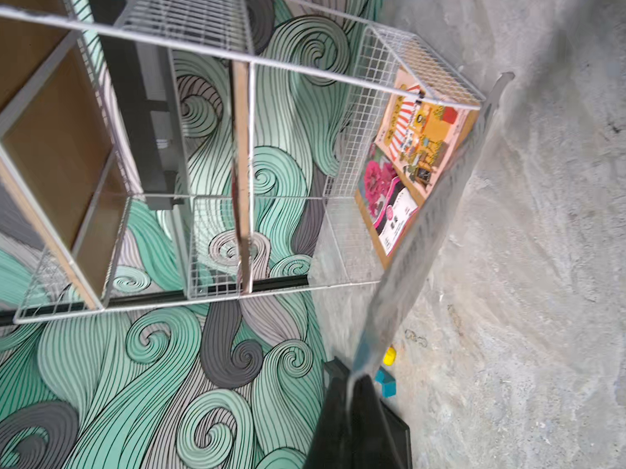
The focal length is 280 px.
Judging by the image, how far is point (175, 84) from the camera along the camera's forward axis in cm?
40.1

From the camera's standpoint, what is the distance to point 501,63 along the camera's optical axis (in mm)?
262

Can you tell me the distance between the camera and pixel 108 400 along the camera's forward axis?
0.775 m

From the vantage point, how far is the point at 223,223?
2.635 feet

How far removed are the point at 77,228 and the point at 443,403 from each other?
0.480m

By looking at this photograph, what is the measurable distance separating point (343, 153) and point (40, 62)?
47.9 cm

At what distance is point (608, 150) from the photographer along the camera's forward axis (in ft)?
0.614

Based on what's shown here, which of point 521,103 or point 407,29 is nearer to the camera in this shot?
point 521,103

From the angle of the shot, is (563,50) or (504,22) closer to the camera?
(563,50)

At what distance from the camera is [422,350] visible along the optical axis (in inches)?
16.31

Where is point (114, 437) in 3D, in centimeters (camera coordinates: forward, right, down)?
(73.3, -46.2, 44.5)

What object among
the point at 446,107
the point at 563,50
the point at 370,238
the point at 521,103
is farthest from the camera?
the point at 370,238

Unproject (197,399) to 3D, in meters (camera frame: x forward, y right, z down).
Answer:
(0.803, -0.302, 0.413)

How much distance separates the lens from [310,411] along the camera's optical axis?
0.816 meters

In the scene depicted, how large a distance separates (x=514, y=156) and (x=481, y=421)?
0.285 meters

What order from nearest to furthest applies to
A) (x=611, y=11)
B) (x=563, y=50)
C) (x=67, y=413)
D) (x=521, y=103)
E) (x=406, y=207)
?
(x=611, y=11) → (x=563, y=50) → (x=521, y=103) → (x=406, y=207) → (x=67, y=413)

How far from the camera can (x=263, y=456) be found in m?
0.745

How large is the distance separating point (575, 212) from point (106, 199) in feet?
1.687

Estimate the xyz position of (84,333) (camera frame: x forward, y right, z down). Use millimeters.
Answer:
(867, -624, 256)

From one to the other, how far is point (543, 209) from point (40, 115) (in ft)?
1.466

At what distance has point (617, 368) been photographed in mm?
189

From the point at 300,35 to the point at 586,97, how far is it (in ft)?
1.544
